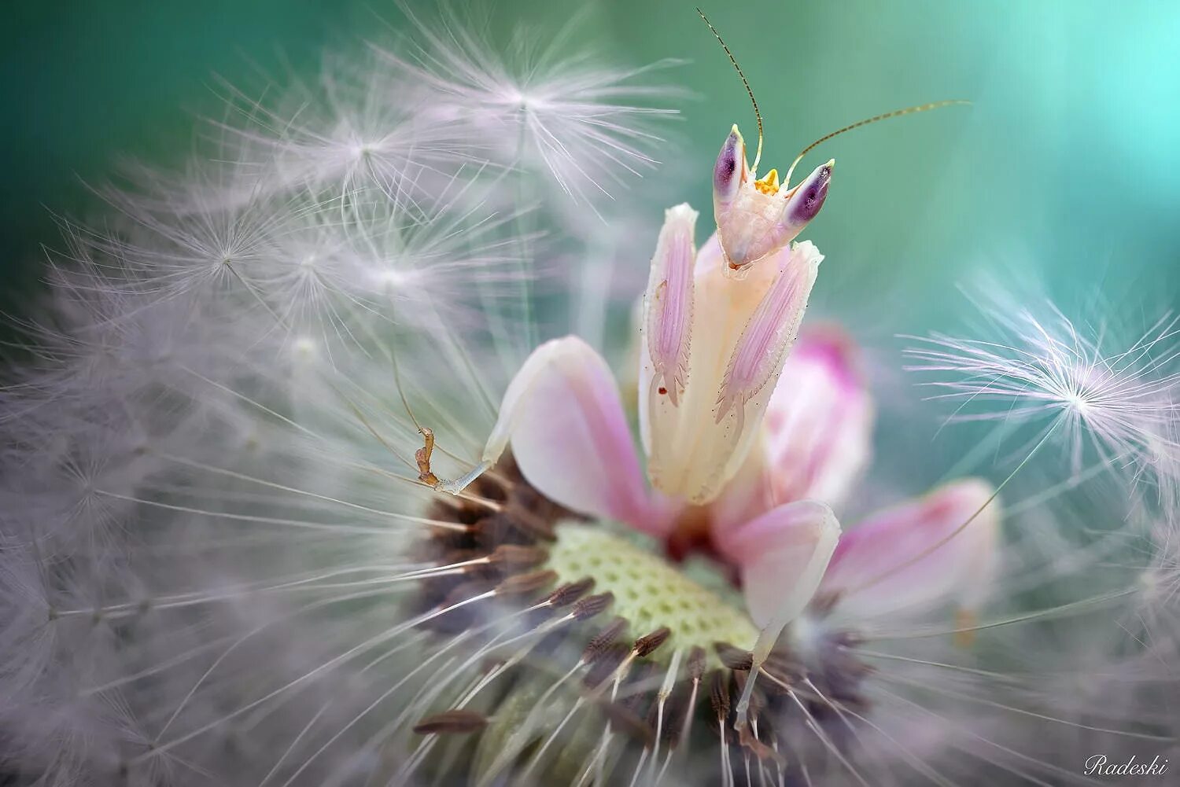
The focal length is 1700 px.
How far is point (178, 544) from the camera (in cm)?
9.2
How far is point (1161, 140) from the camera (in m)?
0.117
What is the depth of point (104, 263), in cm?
9.1
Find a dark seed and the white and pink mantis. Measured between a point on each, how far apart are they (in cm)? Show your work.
Dark seed: at (451, 722), depth ≈ 8.2 cm
White and pink mantis: at (695, 391), depth ≈ 8.6 cm
Gap across the image ≈ 2.0 cm
Depth gap = 8.6 − 8.2 = 0.4 cm
Total distance = √(gap across the image² + depth gap²) = √(2.0² + 0.4²) = 2.0 cm
